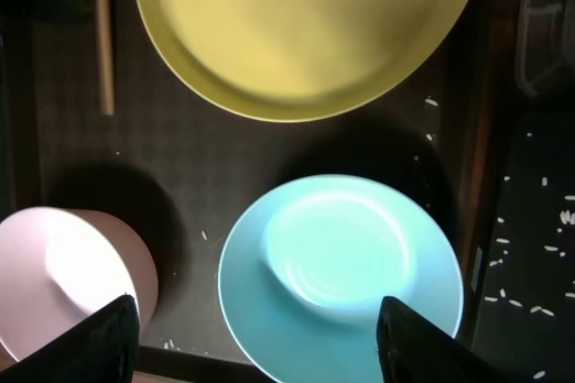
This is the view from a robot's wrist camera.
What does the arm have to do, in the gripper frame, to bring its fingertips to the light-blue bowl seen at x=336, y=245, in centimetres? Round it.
5 centimetres right, then 5 centimetres down, then 11 centimetres forward.

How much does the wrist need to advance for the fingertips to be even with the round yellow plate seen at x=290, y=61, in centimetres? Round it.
About 15 centimetres.

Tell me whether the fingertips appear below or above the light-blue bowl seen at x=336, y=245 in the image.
Below.

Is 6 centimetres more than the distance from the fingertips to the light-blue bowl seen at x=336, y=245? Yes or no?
No.

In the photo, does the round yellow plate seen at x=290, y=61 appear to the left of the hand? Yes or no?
No.

